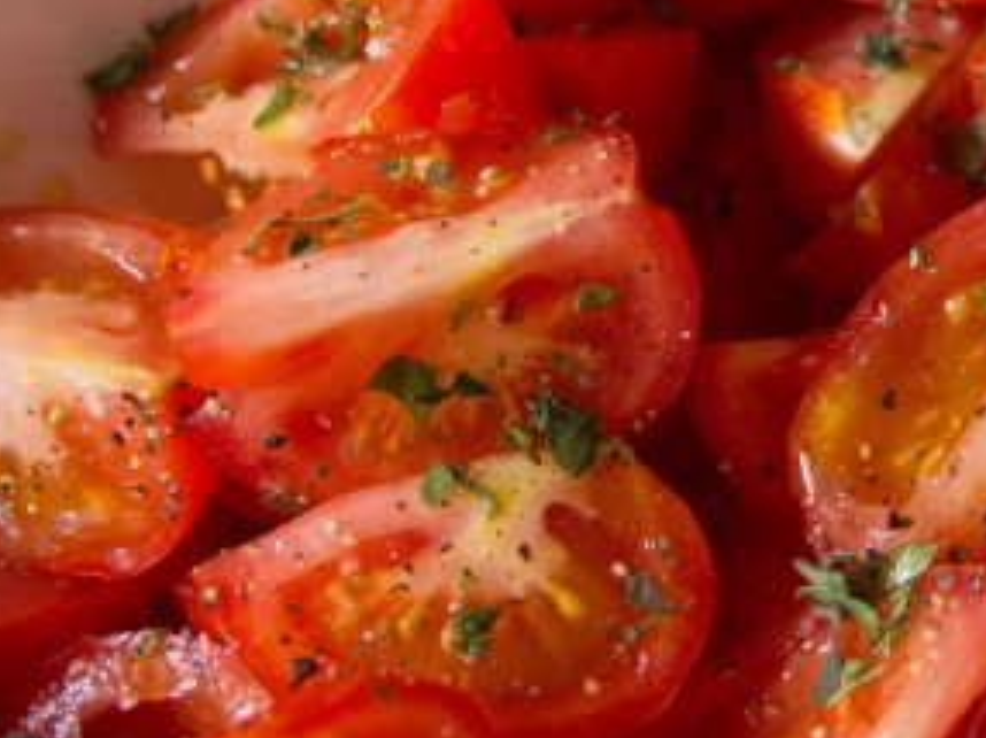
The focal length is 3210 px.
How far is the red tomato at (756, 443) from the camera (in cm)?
41.5
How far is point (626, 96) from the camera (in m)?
0.435
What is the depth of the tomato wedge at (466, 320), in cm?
39.9
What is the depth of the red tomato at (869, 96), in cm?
43.4
